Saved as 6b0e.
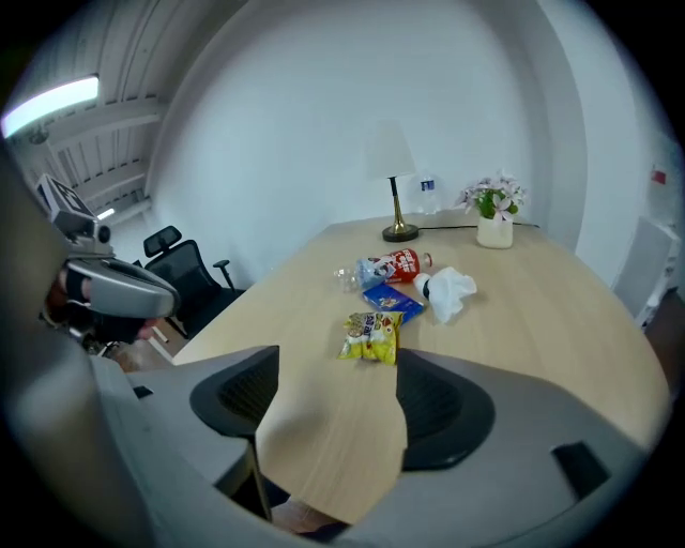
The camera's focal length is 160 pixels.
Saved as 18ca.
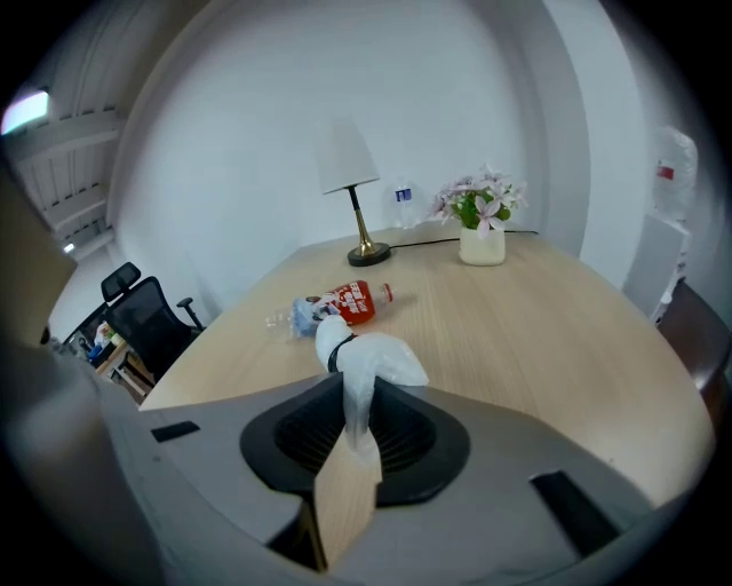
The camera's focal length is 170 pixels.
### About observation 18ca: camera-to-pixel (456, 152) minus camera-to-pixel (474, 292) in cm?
26.6 centimetres behind.

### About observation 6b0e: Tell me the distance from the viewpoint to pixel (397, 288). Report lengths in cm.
Depth: 31.7 centimetres.

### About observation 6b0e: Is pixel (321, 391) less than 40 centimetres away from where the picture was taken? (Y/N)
Y

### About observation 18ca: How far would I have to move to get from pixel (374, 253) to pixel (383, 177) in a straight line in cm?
My estimate is 42.3 centimetres.

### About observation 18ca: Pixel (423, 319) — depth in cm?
24.7 centimetres.

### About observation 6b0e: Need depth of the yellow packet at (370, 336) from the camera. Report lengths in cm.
Depth: 19.2 centimetres.

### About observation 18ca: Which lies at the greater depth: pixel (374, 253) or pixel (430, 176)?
Pixel (430, 176) is the farther one.

